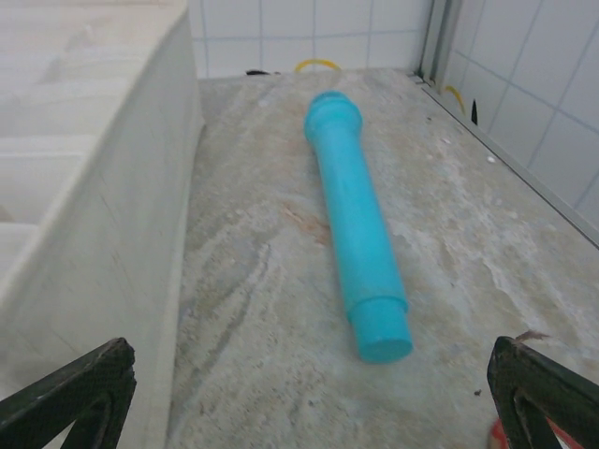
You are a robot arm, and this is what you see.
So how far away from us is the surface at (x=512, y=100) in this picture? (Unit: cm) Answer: Relative to the camera, the surface at (x=512, y=100) sits at a depth of 38.6 cm.
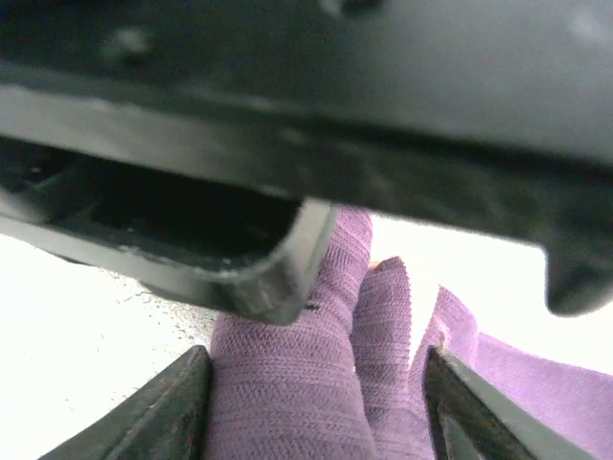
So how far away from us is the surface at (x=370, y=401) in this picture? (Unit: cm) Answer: Relative to the camera, the surface at (x=370, y=401) sits at a depth of 11.4 cm.
